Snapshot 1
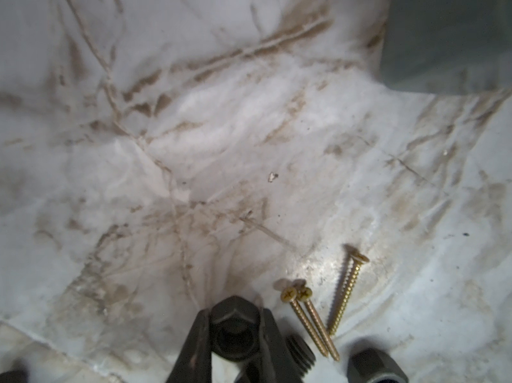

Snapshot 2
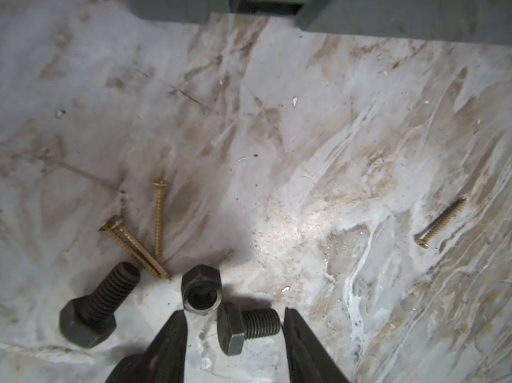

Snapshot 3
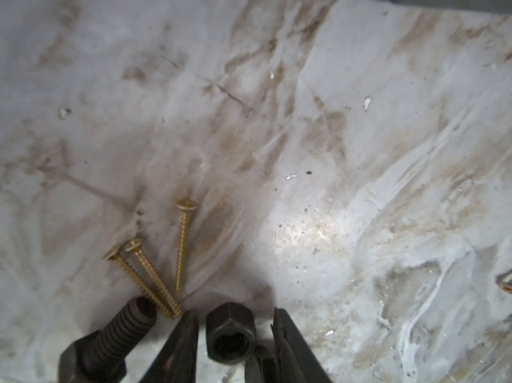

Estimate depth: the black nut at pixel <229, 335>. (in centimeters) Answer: around 9.1 cm
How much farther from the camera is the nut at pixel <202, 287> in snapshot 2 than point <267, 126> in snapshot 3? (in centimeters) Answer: 2.7 cm
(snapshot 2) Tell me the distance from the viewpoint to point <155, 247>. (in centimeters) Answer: around 10.6 cm
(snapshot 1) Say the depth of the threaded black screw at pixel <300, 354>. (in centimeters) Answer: around 9.4 cm
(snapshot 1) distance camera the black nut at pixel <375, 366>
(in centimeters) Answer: around 9.7 cm
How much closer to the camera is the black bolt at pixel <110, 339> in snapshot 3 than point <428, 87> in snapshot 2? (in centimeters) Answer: 5.3 cm
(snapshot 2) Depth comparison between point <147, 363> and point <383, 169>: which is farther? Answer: point <383, 169>
